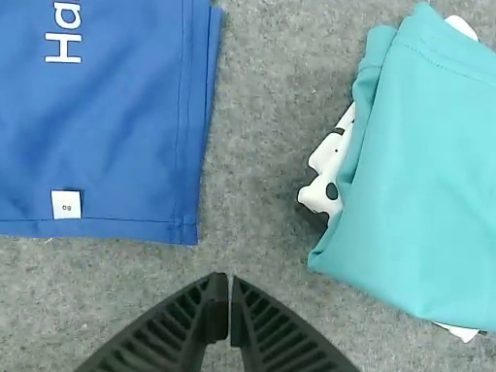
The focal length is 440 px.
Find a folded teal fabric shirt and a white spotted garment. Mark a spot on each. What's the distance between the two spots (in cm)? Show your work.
Folded teal fabric shirt: at (453, 175), depth ≈ 25.2 cm
White spotted garment: at (330, 171), depth ≈ 25.4 cm
Difference across the image ≈ 7.0 cm
Depth difference = 25.4 - 25.2 = 0.2 cm
Straight-line distance = √(difference across the image² + depth difference²) = √(7.0² + 0.2²) = 7.0 cm
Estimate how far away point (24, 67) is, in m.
0.241
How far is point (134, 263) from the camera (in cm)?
25.7
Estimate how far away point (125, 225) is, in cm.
25.0
